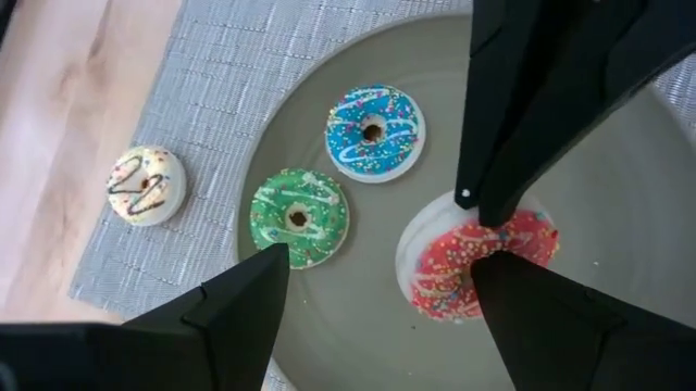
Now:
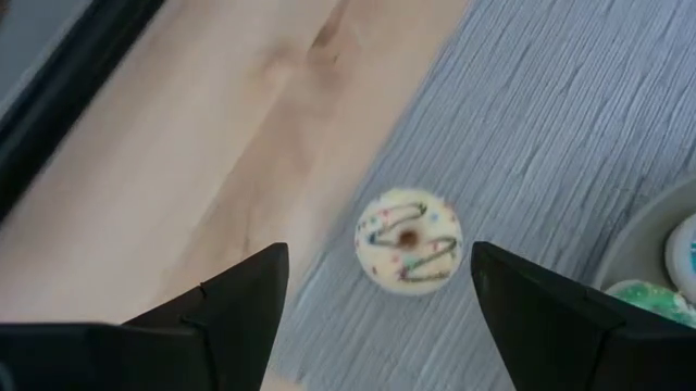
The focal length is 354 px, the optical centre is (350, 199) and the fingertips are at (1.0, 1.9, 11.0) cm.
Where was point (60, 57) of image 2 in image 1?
out of view
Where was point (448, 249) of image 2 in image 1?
[156, 183]
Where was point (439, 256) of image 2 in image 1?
[152, 190]
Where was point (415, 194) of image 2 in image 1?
[137, 149]
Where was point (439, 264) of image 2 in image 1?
[153, 196]
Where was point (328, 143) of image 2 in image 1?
[105, 128]
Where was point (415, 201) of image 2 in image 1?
[135, 154]
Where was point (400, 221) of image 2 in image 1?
[132, 172]
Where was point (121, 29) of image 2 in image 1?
out of view
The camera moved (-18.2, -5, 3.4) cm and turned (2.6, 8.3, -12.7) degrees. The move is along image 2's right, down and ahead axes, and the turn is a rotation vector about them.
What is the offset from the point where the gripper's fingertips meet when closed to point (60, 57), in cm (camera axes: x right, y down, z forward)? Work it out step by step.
In image 1: out of view, so can't triangulate
Estimated depth ~ 19.1 cm
Right of the camera ~ -15.9 cm
Down from the camera ~ -7.8 cm
Offset = (right, down, depth) - fingertips = (-15.9, -7.8, 19.1) - (1.0, 1.9, 11.0) = (-16.9, -9.7, 8.1) cm
Would closing now pinch that exact spot? no
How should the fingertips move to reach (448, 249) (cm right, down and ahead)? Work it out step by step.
In image 1: (156, 183)
Lens distortion: small
With the camera's turn undone = (156, 183) rotated by (-2.6, -8.3, 12.7) degrees = (92, 146)
Disparity in x = 92 - 448 = -356 px
Pixels from centre = 92 - 350 = -258 px
Depth = (focal length * move right - pixels from centre * move ahead) / disparity = (354 * (-18.2) - (-258) * 3.4) / (-356) = (-6442.8 - (-877.2)) / (-356) = -5565.6 / (-356) = 15.6 cm
Right of the camera = (x - centre x) * depth / focal length = (448 - 350) * 15.6 / 354 = 4.3 cm
Down from the camera = (y - centre y) * depth / focal length = (249 - 199) * 15.6 / 354 = 2.2 cm
Offset = (right, down, depth) - fingertips = (4.3, 2.2, 15.6) - (1.0, 1.9, 11.0) = (3.3, 0.3, 4.6) cm
Would closing now pinch that exact spot? no
